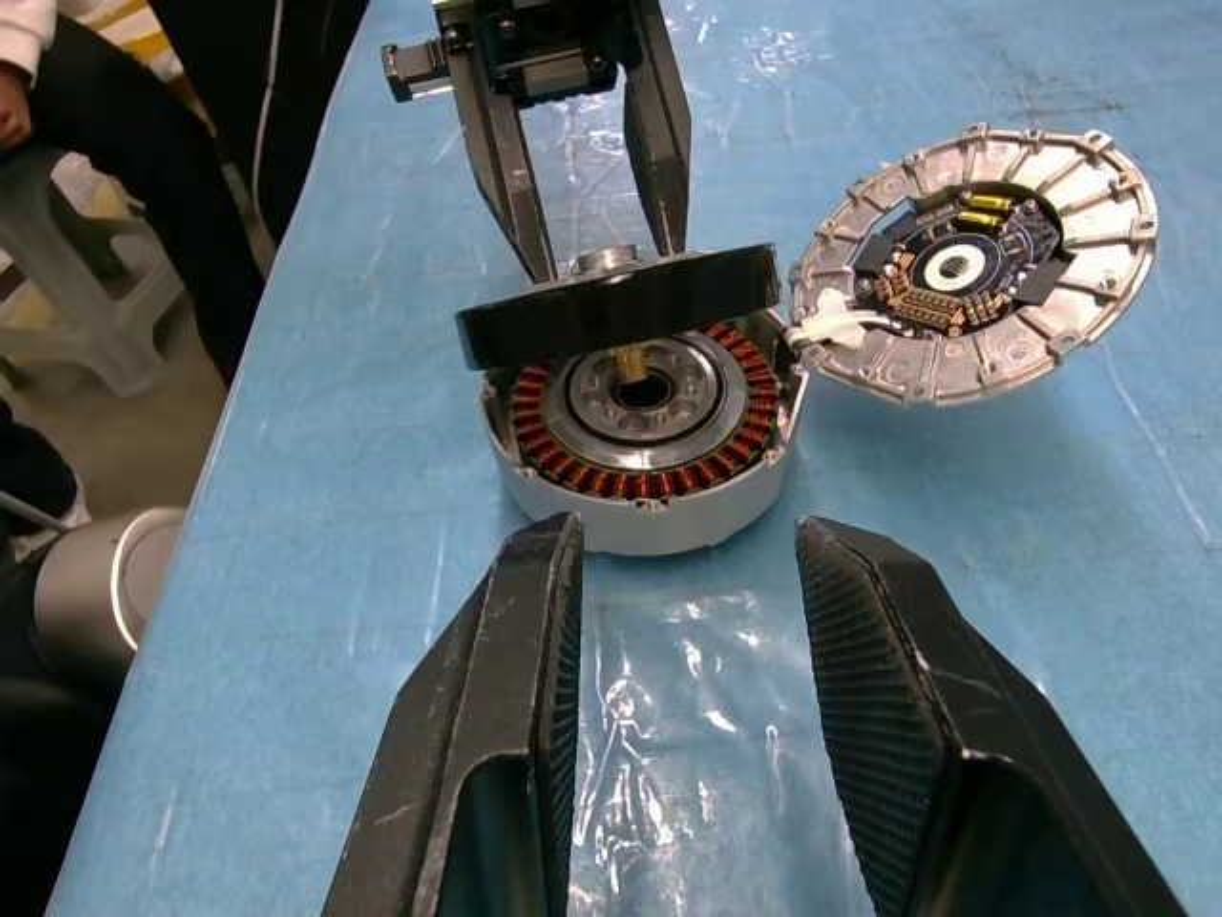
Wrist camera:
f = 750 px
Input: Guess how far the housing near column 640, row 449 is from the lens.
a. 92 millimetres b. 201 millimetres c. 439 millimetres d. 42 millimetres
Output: b
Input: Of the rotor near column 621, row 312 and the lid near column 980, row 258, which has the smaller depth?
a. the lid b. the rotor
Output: b
